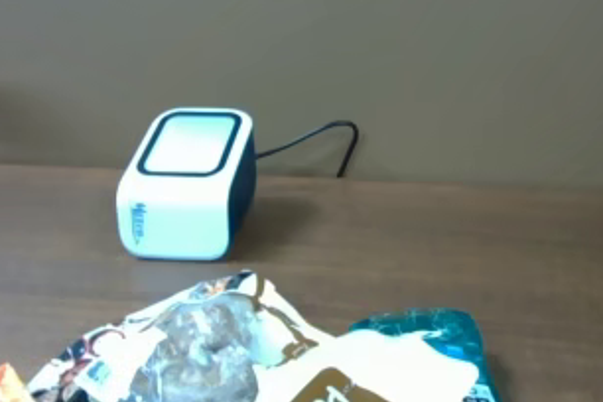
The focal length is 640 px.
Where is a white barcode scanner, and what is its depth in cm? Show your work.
Location: (188, 184)
Endpoints: (119, 184), (255, 184)
Size in the image = 255 - 119 = 136 px
Real size ~ 10.5 cm
Depth = focal length * real size / size in the image = 640 * 10.5 / 136 = 49.4 cm
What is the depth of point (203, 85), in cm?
61.8
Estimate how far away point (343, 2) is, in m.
0.57
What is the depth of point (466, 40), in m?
0.57
